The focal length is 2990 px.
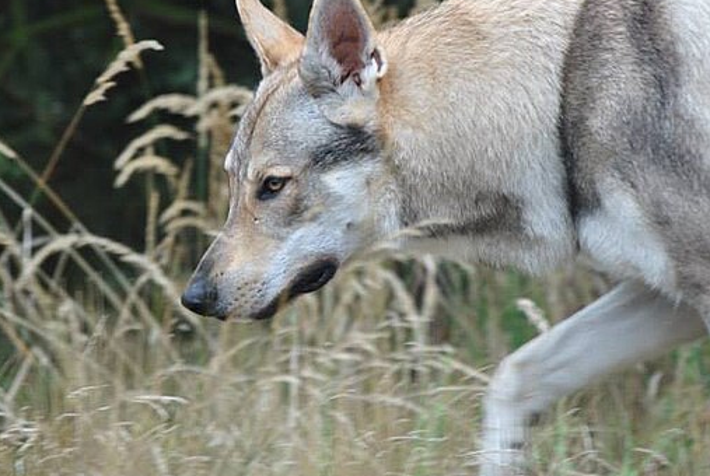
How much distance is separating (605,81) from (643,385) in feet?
9.80

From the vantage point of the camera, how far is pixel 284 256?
29.0 ft

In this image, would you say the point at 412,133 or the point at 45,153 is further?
the point at 45,153

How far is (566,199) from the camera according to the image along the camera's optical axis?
8.57m

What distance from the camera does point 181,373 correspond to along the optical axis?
1006cm

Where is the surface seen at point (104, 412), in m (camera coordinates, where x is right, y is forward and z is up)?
(-0.71, 8.48, -0.49)

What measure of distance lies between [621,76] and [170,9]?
30.1 ft

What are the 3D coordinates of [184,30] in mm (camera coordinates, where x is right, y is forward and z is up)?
(-1025, 17890, 1248)

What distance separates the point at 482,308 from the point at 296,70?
3.82m

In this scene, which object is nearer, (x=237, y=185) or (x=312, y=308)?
(x=237, y=185)

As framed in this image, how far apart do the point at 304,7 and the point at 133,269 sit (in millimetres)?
2140

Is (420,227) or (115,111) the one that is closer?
(420,227)

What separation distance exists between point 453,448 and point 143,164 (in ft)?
6.83

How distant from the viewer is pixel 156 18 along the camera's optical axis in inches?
697

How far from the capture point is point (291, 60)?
9.37 metres

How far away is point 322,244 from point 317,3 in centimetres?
78

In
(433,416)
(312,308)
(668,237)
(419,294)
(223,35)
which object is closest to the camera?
(668,237)

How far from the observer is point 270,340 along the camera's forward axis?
446 inches

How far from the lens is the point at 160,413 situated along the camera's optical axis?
28.1ft

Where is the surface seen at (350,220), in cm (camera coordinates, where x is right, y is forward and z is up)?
(-1, 895, 5)

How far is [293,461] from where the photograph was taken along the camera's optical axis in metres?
8.42

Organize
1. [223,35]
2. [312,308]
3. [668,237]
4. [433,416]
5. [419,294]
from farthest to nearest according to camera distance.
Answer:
[223,35], [419,294], [312,308], [433,416], [668,237]

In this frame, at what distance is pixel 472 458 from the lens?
8995 mm
